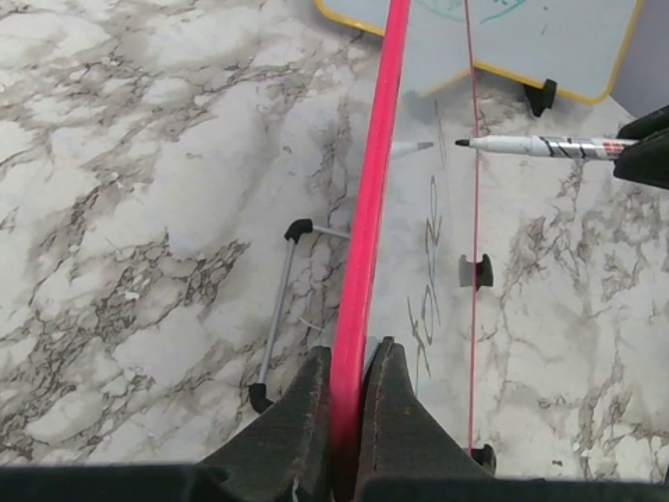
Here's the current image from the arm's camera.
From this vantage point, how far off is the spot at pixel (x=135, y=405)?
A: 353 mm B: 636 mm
A: 353 mm
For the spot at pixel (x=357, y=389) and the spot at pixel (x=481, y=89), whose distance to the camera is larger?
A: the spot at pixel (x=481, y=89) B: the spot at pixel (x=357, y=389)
A: the spot at pixel (x=481, y=89)
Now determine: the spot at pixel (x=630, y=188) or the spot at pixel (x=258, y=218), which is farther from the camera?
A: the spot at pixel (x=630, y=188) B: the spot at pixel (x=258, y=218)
A: the spot at pixel (x=630, y=188)
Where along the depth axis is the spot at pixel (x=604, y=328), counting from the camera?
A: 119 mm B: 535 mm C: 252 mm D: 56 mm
B: 535 mm
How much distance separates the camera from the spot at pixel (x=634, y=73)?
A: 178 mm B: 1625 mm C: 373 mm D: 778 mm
D: 778 mm
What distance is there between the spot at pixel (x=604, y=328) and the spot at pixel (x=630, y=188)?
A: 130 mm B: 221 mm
B: 221 mm
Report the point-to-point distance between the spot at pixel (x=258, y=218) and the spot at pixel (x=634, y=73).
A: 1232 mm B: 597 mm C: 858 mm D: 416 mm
B: 597 mm
